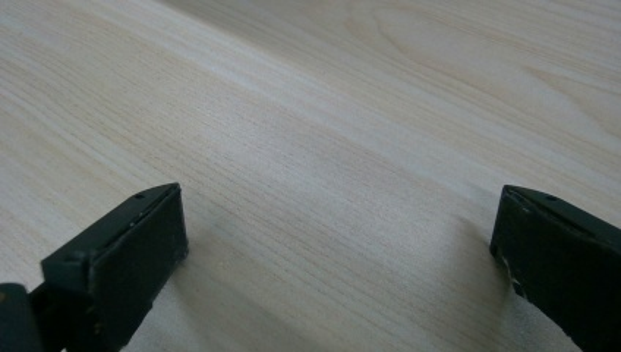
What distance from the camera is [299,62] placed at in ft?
0.432

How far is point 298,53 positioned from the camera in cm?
13.4

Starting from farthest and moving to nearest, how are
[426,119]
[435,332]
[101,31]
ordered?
[101,31]
[426,119]
[435,332]

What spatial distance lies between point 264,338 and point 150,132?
81 millimetres

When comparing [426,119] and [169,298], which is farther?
[426,119]

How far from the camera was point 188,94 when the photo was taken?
12.4 centimetres

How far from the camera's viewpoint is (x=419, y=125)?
0.117m

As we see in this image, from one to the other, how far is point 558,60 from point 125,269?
0.558ft

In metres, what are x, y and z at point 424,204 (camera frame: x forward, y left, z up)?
(0.103, -0.037, -0.009)

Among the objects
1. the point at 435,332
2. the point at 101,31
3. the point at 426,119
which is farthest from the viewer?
the point at 101,31

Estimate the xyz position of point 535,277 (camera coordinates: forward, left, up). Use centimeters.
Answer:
(7.1, -5.1, -2.3)

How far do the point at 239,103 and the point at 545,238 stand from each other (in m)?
0.103

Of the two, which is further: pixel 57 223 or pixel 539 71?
pixel 539 71

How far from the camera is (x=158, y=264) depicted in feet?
0.234

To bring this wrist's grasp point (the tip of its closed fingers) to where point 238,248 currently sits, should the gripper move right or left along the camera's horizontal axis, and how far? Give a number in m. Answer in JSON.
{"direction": "left", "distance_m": 0.031}

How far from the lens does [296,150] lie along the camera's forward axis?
0.368 ft

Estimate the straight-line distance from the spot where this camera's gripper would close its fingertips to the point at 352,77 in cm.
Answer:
4.9

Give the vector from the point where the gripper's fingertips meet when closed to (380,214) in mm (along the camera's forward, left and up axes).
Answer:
(-11, -13, -6)

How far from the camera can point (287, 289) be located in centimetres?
9.1

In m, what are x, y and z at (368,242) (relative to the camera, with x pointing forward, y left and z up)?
(0.097, -0.018, -0.020)

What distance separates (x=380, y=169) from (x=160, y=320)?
0.264ft

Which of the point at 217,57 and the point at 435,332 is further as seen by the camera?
the point at 217,57

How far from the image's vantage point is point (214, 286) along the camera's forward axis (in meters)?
0.091

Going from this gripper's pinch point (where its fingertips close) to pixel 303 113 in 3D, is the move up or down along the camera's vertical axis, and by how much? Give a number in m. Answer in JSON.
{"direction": "up", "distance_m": 0.030}

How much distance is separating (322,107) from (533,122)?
0.079m

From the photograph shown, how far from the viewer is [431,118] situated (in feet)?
0.389
